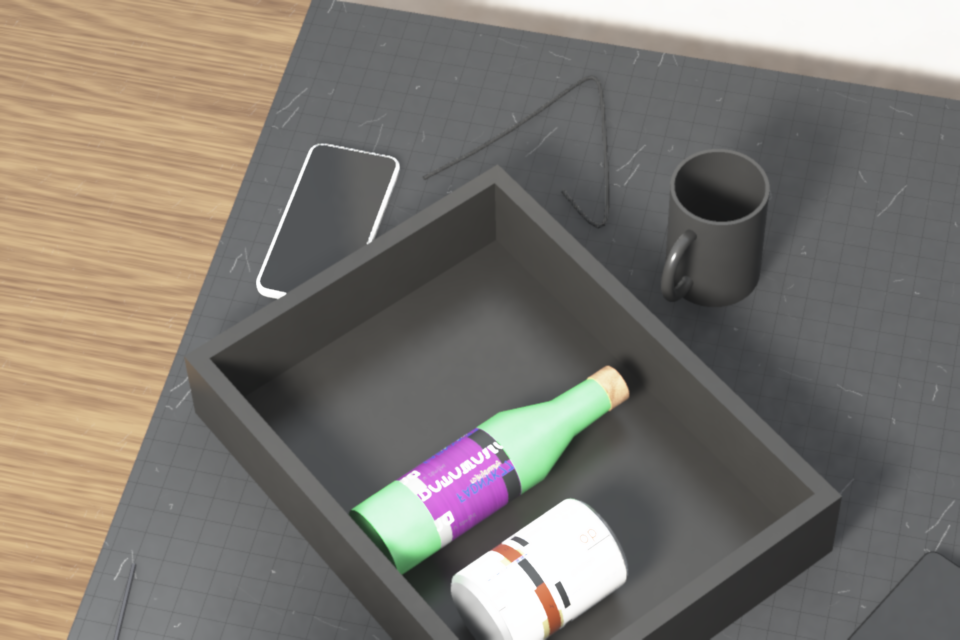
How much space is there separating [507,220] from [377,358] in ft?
0.501

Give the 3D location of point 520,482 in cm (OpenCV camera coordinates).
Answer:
(3.0, 12.0, 185.0)

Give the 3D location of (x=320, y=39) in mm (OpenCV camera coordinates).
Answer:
(-139, -244, 2176)

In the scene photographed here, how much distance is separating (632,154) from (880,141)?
0.208 meters

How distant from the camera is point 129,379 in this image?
285.0 centimetres

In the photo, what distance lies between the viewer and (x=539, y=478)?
73.40 inches

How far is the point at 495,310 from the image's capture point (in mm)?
1993

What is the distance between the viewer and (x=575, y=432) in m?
1.885

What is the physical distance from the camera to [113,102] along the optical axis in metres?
3.103

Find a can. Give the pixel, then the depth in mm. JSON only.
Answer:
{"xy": [541, 576], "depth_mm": 1763}

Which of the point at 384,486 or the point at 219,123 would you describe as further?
the point at 219,123

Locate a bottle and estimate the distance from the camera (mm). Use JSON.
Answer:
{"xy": [481, 472], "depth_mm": 1834}

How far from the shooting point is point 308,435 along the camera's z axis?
1.925 meters

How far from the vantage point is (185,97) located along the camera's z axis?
10.187 feet

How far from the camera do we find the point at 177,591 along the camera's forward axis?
184.8cm

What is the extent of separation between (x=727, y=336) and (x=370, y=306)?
0.283m

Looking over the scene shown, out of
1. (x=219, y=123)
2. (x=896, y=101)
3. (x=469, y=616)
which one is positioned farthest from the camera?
(x=219, y=123)

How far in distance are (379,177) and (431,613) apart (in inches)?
18.12

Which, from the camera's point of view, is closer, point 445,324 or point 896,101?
point 445,324
